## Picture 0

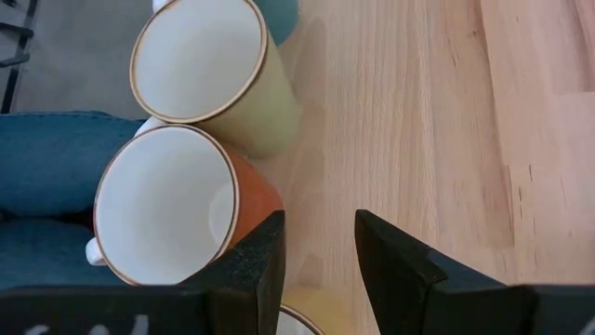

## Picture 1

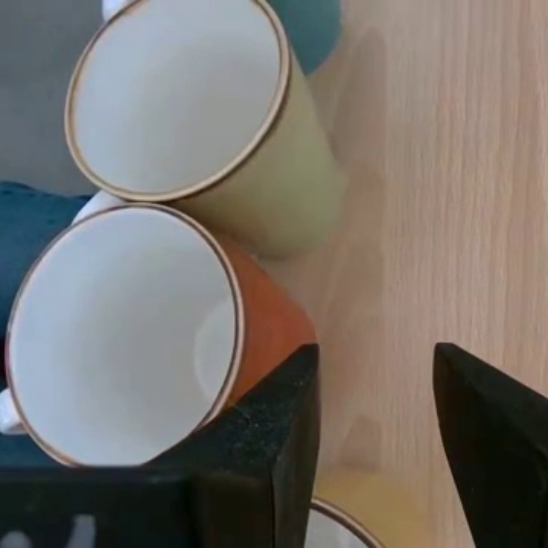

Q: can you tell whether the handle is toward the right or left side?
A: Left
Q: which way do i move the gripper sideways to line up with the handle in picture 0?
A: Left
